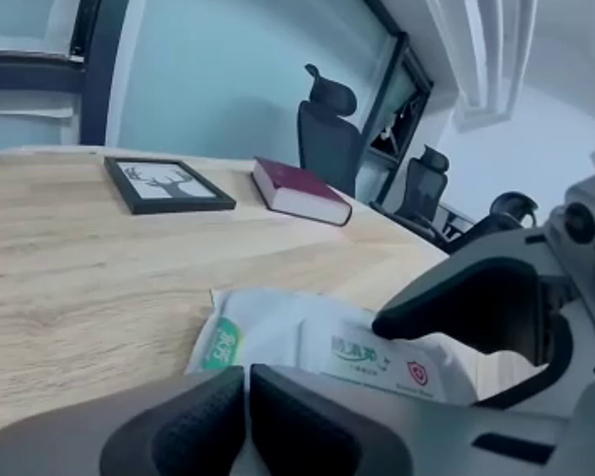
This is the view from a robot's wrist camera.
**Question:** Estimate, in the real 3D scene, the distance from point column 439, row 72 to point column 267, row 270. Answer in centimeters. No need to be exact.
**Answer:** Somewhere around 266 cm.

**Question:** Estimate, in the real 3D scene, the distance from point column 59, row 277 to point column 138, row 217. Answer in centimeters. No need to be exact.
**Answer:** Somewhere around 13 cm.

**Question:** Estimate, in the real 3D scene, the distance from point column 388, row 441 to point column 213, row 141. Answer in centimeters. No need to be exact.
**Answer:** Somewhere around 113 cm.

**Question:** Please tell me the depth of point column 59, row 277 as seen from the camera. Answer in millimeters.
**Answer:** Roughly 138 mm from the viewpoint.

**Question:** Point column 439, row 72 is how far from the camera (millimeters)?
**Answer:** 1987 mm, roughly.

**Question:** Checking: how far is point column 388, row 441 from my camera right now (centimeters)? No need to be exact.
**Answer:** Maybe 5 cm.

